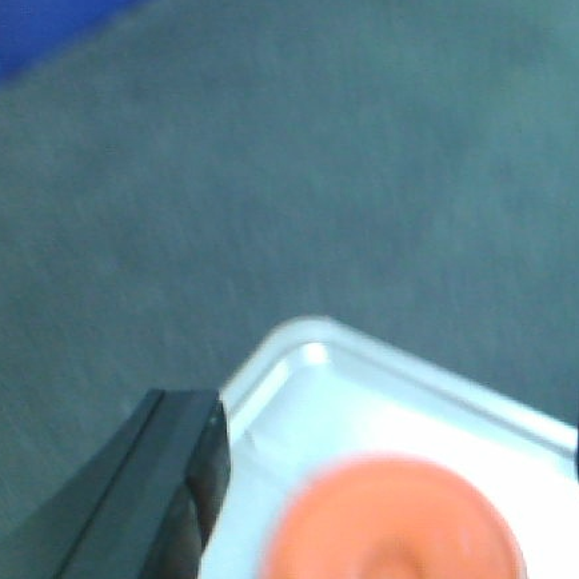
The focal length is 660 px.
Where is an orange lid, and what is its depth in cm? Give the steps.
Pixel: (396, 528)
Edge pixels: (280, 524), (506, 524)
Apparent size = 506 - 280 = 226 px
True size ≈ 4.0 cm
Distance from the camera = focal length × true size / apparent size = 660 × 4.0 / 226 = 11.7 cm
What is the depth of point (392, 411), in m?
0.224
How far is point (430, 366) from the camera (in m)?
0.229
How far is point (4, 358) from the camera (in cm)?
24.4
